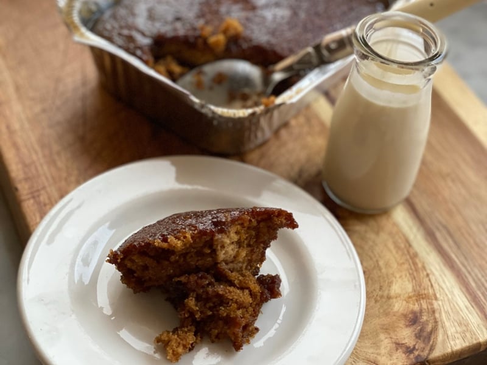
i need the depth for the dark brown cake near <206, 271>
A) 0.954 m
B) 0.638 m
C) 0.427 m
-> C
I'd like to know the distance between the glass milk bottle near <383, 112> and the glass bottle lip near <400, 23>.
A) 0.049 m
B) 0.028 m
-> A
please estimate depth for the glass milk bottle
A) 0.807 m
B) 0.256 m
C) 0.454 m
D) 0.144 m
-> C
